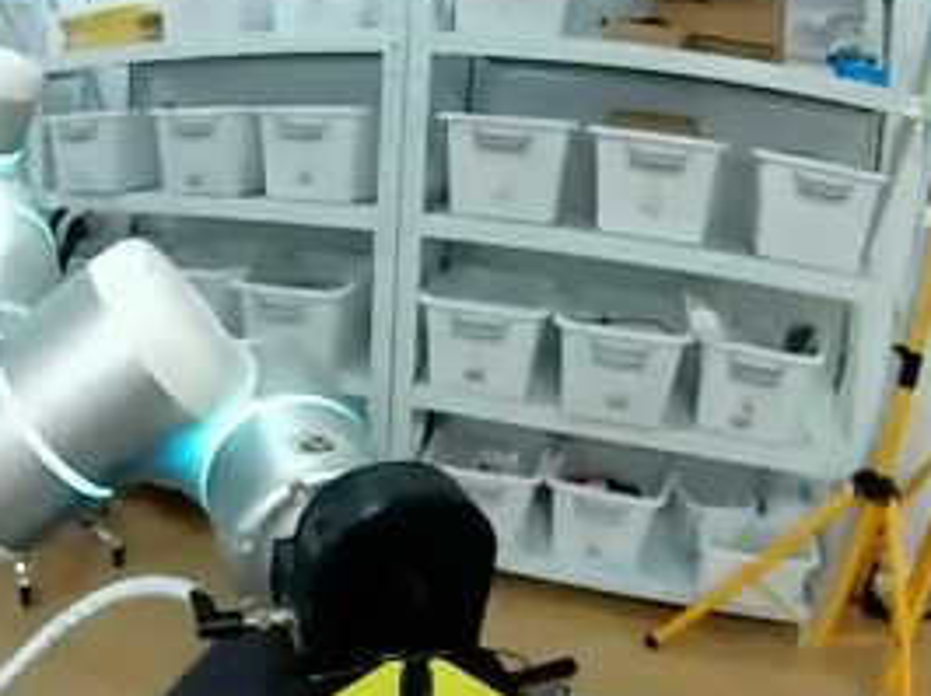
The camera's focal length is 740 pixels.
- More than 0.5 metres wide: is that true of the white box near (502,159)?
1. No 2. Yes
- 1.
